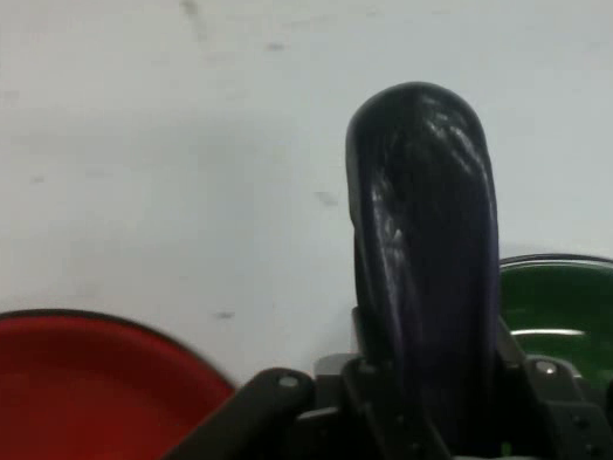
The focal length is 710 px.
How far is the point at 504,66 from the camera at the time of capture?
398mm

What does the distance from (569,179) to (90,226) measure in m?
0.25

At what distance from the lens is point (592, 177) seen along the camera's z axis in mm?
371

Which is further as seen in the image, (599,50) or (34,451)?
(599,50)

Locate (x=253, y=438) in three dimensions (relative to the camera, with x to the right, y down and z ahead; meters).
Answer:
(-0.009, 0.034, 0.116)

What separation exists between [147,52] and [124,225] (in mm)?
108

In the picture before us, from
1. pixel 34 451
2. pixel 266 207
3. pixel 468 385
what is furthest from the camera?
pixel 266 207

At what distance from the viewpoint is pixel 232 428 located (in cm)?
11.6

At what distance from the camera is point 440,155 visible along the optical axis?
15.9 cm

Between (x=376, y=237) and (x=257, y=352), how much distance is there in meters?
0.19

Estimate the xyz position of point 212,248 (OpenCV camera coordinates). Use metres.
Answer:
(-0.048, 0.010, 0.359)

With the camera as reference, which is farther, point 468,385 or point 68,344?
point 68,344

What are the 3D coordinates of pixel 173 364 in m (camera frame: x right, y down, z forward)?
(-0.057, 0.057, 0.304)

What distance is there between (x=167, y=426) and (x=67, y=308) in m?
0.08

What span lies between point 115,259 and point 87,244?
1.7 centimetres

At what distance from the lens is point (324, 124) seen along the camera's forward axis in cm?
38.6

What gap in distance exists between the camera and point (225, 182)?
1.225 ft

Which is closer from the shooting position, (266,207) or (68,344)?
(68,344)

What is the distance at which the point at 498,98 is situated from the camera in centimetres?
39.0

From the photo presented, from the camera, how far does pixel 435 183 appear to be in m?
0.16

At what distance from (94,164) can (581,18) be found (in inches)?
11.32

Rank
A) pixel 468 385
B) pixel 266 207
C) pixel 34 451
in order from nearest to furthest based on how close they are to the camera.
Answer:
pixel 468 385 → pixel 34 451 → pixel 266 207

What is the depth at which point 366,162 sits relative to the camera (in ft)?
0.53
